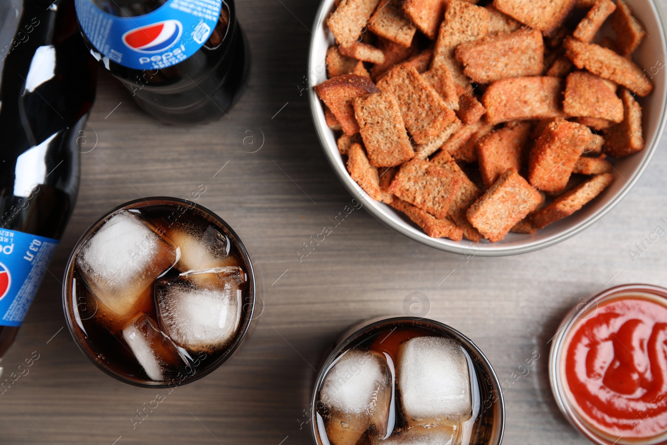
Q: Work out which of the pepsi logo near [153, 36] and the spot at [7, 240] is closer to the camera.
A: the pepsi logo near [153, 36]
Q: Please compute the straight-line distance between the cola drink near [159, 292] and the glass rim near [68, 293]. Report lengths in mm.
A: 36 millimetres
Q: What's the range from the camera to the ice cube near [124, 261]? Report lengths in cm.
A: 23.3 centimetres
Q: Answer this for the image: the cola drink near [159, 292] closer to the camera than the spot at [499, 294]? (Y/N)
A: Y
